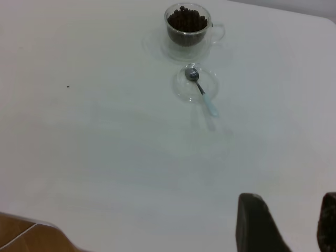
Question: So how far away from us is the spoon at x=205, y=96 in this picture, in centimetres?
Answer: Looks like 57.4 cm.

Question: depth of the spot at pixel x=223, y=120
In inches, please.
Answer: I'd estimate 21.6 in.

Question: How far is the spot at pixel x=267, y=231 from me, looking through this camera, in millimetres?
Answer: Roughly 95 mm.

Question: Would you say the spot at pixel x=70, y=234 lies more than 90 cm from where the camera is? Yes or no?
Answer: No

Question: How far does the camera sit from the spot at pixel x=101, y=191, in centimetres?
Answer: Roughly 47.3 cm from the viewpoint.

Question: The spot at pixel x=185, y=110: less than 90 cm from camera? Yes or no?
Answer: Yes

